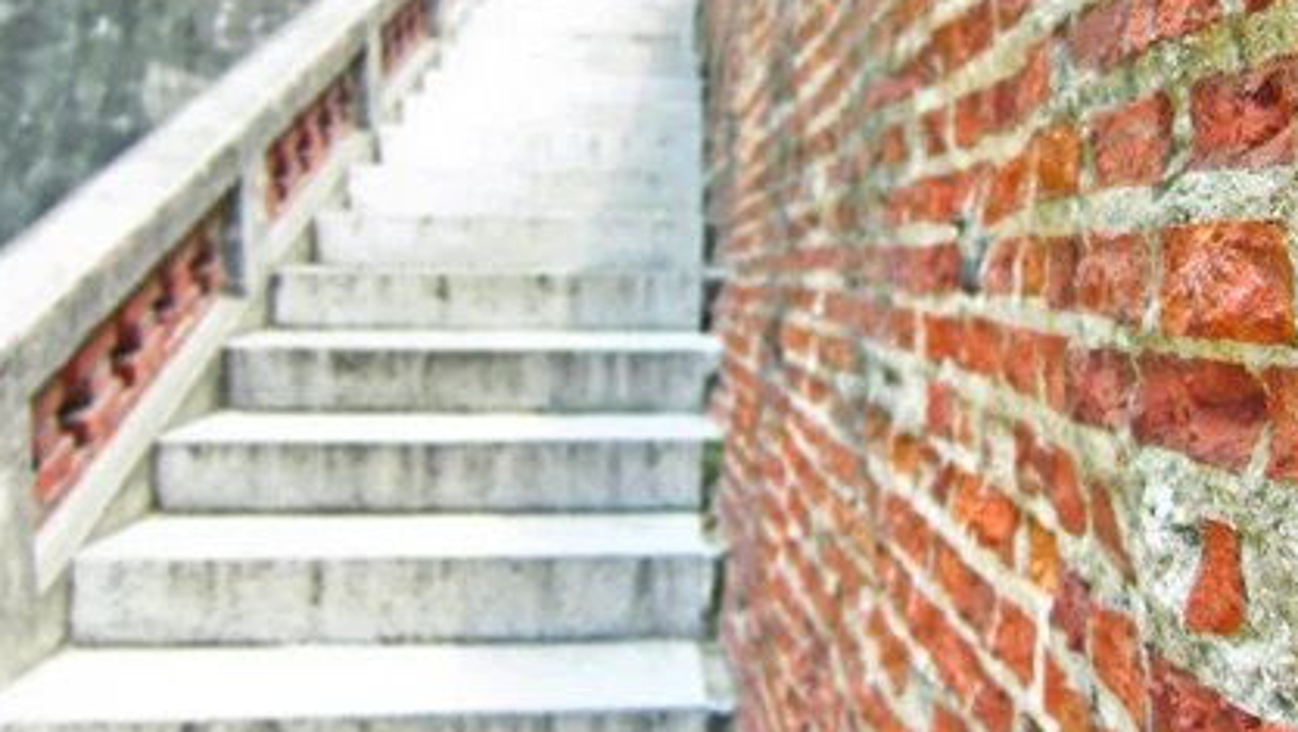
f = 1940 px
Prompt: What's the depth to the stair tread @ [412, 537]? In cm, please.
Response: approx. 447 cm

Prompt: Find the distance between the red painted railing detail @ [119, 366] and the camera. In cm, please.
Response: approx. 444 cm

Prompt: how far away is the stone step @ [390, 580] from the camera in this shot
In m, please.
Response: approx. 4.33 m

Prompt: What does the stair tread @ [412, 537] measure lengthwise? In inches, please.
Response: approx. 58 in

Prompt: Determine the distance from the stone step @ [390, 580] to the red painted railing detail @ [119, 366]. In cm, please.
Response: approx. 81 cm

